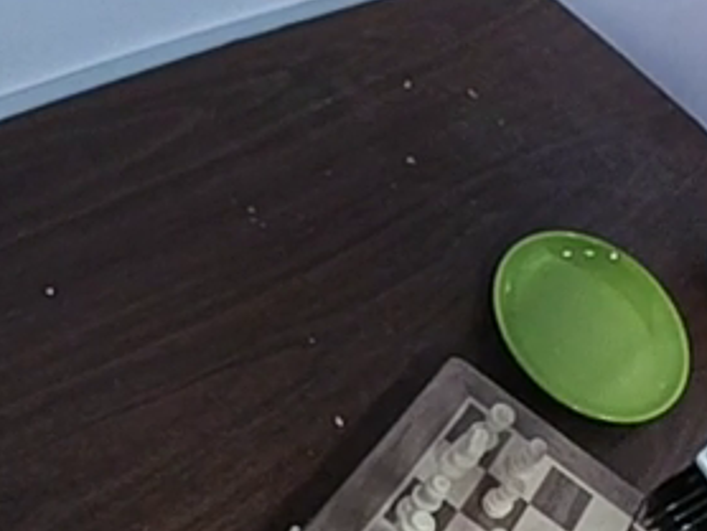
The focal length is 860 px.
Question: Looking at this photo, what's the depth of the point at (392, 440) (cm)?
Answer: 45.2 centimeters

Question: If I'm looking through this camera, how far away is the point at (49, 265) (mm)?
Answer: 478 millimeters

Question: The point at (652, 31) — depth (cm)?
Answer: 85.7 centimeters

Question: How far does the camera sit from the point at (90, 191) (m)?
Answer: 0.518 meters

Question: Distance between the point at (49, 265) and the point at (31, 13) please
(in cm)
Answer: 17.3 centimeters

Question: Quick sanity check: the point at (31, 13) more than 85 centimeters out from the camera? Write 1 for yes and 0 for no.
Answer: 0

